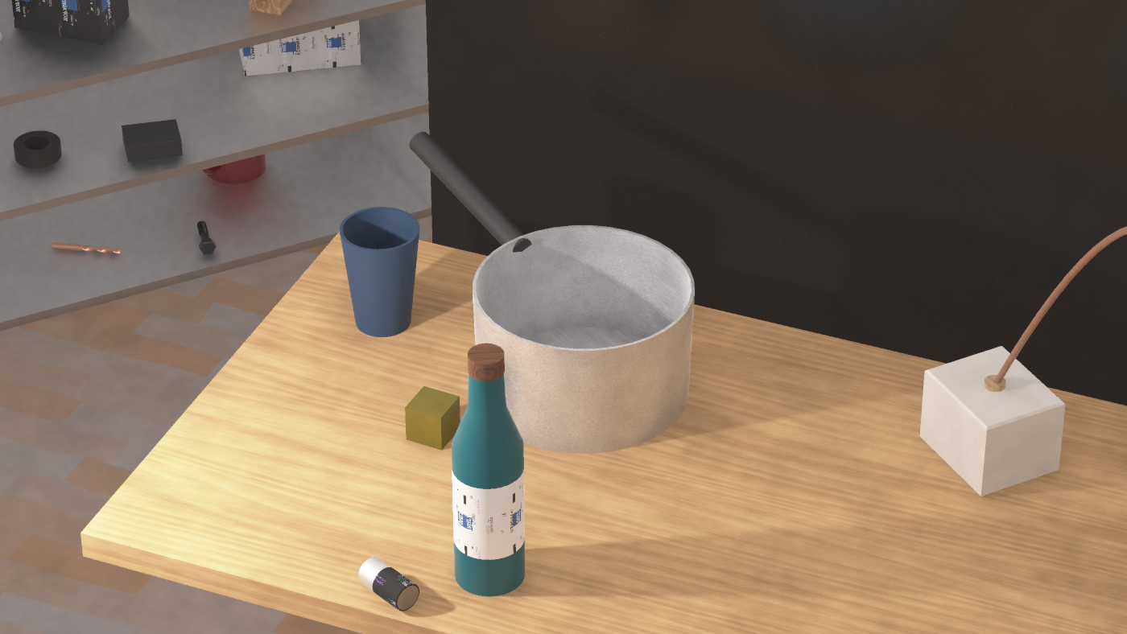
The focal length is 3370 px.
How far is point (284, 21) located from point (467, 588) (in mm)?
1522

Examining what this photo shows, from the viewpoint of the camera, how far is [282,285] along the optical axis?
4.34 meters

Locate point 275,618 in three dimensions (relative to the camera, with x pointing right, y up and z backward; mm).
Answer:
(-324, -339, -3792)

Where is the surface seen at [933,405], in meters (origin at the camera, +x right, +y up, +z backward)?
(0.328, -0.079, -2.991)

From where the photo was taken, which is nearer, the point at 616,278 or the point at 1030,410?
the point at 1030,410

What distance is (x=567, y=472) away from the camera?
2.99 metres

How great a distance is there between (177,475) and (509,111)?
25.48 inches

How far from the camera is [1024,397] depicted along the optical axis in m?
2.95

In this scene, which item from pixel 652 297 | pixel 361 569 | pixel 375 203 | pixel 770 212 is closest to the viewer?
pixel 361 569

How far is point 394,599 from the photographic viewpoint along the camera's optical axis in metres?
2.82

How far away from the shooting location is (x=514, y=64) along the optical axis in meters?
3.41

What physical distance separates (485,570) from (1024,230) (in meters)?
0.74

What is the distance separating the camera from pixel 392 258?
310.1cm

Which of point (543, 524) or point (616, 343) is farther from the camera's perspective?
point (616, 343)

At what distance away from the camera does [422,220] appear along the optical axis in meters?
4.46

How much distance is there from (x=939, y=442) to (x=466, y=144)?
72.0 centimetres

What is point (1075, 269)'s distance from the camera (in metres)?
2.83
